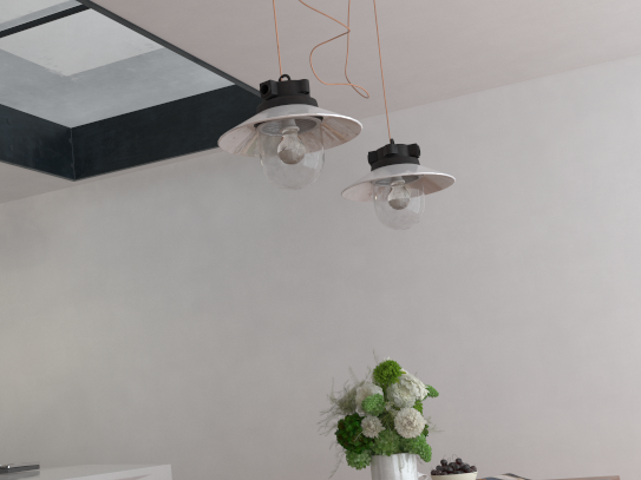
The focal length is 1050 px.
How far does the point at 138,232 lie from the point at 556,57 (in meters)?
2.44

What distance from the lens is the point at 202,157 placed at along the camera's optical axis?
5.73 meters

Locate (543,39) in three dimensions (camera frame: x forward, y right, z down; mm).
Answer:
(4534, 928, -835)

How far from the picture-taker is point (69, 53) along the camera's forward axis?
4.84 meters

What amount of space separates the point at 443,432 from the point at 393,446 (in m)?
2.16

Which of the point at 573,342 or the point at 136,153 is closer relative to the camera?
the point at 573,342

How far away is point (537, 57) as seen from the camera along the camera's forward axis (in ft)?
15.6

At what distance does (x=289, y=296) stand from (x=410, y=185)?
7.00 ft

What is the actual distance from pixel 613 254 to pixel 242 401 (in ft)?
6.55

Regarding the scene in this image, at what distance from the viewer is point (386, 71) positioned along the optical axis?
4.70m

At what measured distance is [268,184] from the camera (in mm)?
5555

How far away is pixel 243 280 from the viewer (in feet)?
18.2

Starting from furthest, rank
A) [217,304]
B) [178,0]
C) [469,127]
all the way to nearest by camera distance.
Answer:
1. [217,304]
2. [469,127]
3. [178,0]

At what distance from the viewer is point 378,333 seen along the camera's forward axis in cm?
521

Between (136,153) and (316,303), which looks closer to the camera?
(316,303)

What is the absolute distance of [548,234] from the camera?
195 inches

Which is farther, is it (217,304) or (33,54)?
(217,304)

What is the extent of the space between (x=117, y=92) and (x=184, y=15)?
1.74 meters

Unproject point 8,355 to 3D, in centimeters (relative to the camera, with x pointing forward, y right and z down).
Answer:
(612, -187, 69)

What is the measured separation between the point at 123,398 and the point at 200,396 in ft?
1.63

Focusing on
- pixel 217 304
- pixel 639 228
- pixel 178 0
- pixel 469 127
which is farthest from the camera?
pixel 217 304

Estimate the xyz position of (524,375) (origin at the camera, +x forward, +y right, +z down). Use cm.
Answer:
(491, 94, 63)

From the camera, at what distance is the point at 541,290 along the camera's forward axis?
4926 mm
